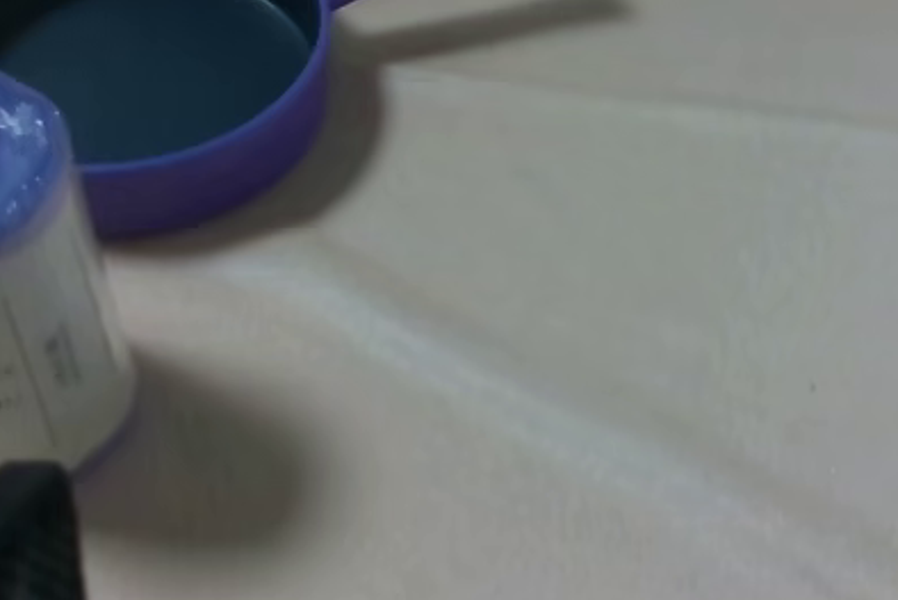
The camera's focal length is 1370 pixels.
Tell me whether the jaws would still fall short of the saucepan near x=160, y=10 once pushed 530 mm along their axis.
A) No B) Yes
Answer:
A
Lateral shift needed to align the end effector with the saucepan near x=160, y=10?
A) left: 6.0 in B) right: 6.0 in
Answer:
A
